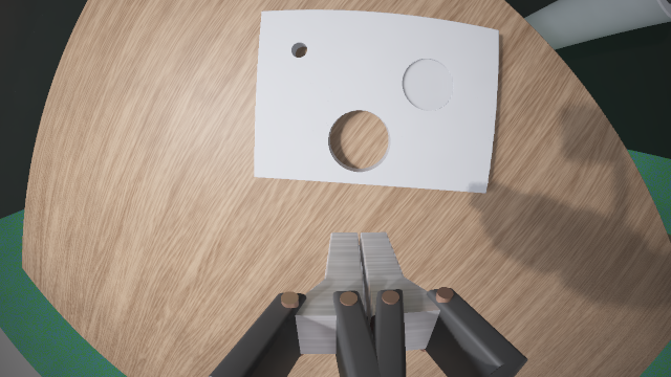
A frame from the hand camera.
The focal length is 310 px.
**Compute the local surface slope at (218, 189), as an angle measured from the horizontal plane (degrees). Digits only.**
0

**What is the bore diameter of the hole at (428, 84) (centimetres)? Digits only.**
4

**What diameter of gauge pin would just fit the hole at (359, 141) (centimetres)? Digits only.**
5

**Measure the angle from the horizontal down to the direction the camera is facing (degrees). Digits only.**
76

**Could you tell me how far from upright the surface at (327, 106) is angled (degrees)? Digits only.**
90

